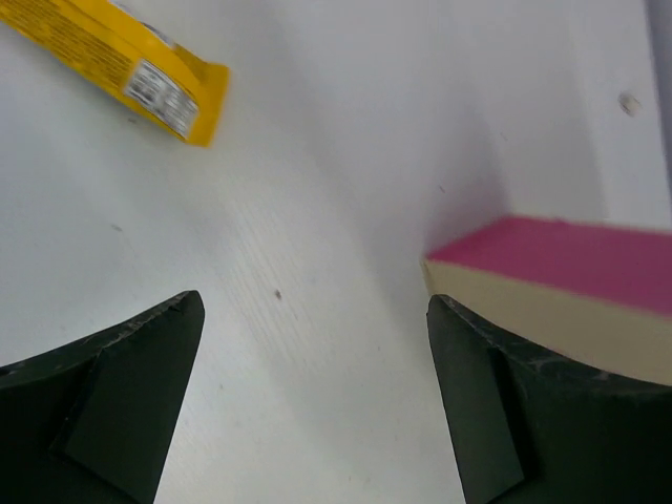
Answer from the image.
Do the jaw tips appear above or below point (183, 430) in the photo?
above
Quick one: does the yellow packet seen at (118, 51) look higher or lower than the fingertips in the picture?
higher
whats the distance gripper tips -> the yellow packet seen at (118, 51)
7.0 in
